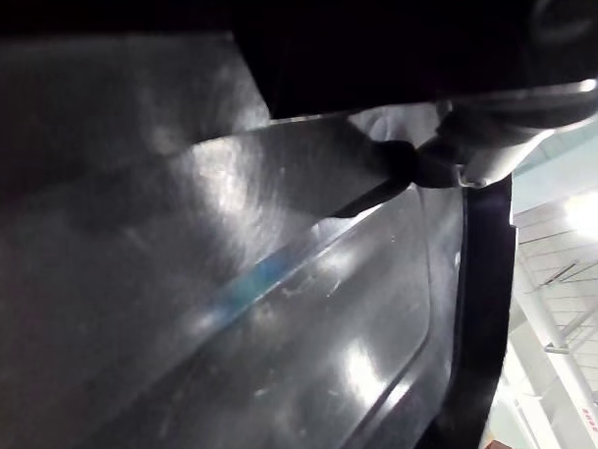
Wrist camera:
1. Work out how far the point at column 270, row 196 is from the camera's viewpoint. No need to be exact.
0.07 metres
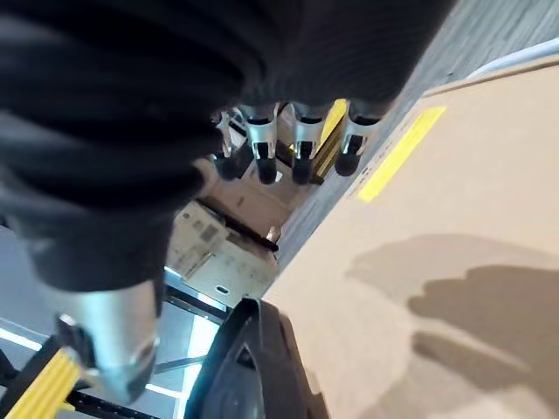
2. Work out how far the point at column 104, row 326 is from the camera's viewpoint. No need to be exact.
0.07 metres
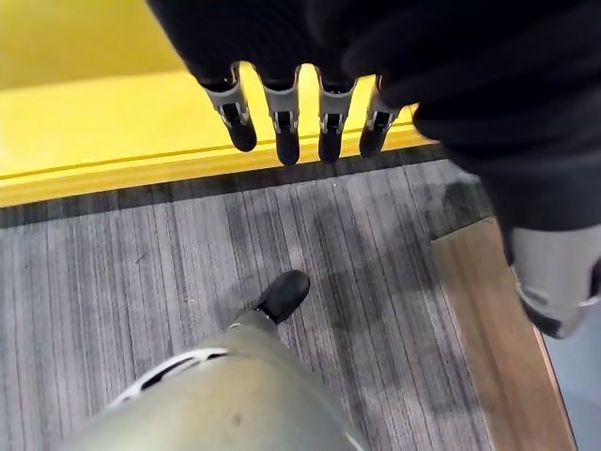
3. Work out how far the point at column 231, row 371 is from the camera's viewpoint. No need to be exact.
0.15 metres
